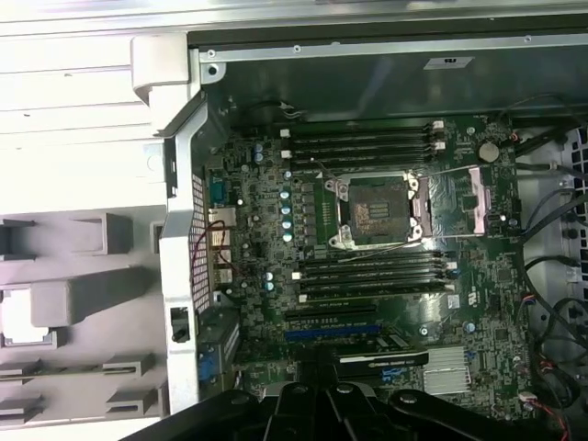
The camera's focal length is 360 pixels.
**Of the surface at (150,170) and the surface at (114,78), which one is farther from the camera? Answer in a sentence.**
That would be the surface at (114,78).

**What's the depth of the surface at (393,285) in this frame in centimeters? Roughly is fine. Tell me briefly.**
36 cm.

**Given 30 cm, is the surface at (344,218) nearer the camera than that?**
No.

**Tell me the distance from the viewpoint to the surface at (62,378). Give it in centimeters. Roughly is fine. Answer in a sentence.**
The depth is 36 cm.

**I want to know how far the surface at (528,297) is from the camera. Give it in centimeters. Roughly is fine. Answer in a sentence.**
It's about 35 cm away.

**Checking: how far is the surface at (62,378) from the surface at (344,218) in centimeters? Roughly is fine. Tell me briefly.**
Straight line: 32 cm.

